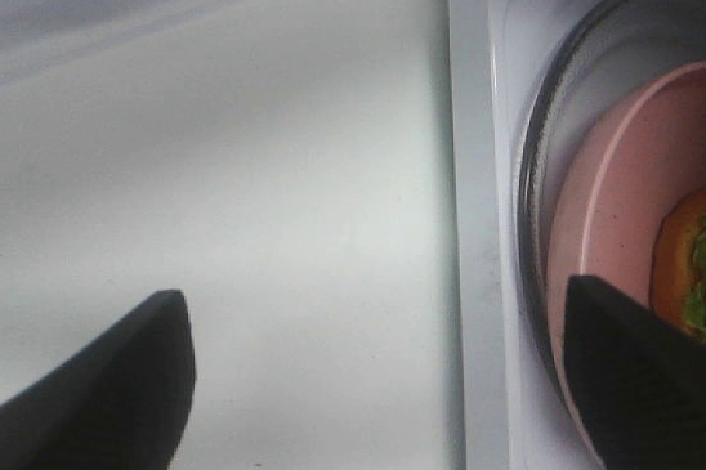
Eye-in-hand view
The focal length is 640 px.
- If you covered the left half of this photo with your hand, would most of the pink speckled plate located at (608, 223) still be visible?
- yes
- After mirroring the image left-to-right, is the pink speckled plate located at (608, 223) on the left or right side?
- left
